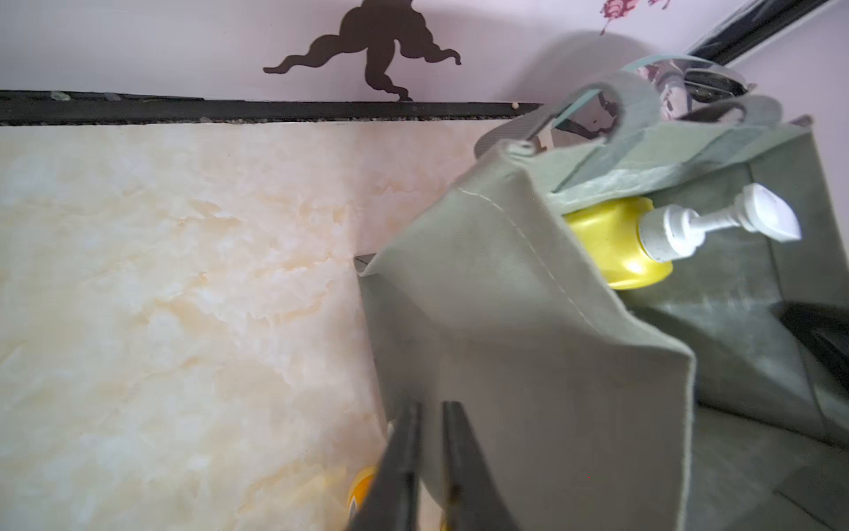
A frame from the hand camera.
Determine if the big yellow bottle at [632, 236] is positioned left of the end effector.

No.

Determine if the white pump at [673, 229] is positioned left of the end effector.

No.

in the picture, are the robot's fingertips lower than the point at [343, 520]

No.

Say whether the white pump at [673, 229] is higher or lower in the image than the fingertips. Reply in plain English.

In the image, the white pump at [673, 229] appears higher than the fingertips.

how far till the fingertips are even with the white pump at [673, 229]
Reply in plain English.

12.3cm in the pointing direction.

